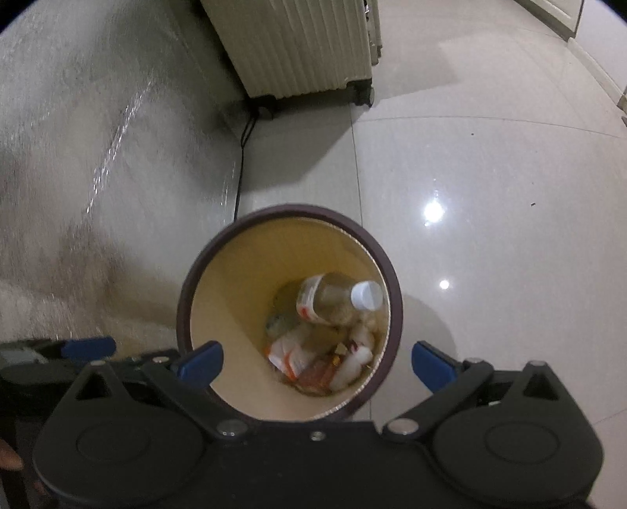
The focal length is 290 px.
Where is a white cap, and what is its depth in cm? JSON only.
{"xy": [366, 294], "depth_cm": 30.5}
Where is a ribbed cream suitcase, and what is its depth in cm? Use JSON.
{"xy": [286, 48], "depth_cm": 54.3}
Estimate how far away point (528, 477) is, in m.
0.033
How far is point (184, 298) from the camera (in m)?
0.317
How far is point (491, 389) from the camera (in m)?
0.077
